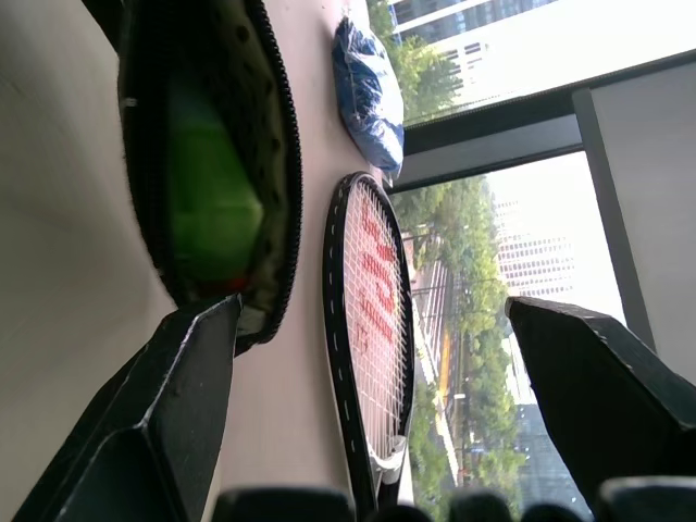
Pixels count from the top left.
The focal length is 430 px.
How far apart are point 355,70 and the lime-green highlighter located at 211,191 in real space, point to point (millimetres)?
~372 millimetres
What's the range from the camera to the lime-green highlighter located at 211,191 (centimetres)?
~13.7 centimetres
